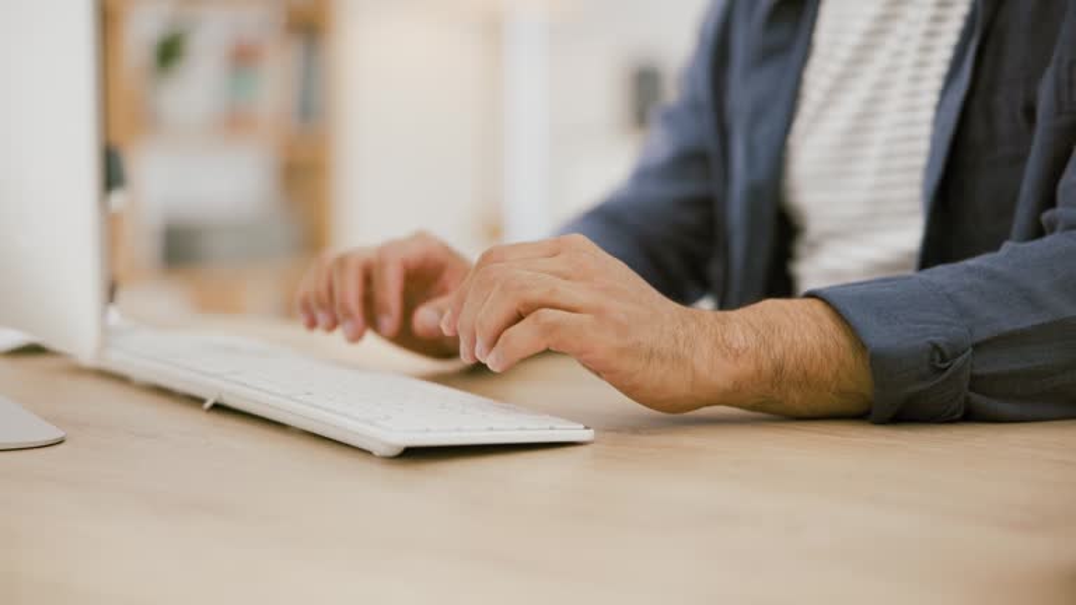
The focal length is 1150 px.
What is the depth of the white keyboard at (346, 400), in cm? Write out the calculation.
Edges: (110, 329), (562, 441)
Physical size ≈ 28.0 cm
Size in pixels = √((562 - 110)² + (441 - 329)²) = 466 px
Depth = focal length × physical size / size in pixels = 1150 × 28.0 / 466 = 69.1 cm
